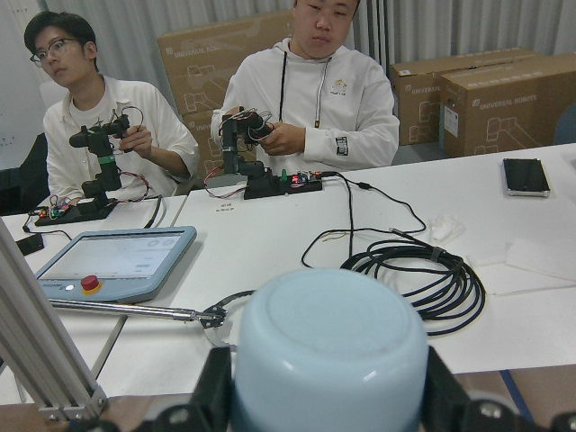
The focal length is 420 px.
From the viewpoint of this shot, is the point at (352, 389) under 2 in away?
nope
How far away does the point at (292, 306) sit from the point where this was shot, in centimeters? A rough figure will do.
13 cm
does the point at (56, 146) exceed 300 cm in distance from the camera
nope
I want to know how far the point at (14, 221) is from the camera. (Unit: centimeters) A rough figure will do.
113 cm
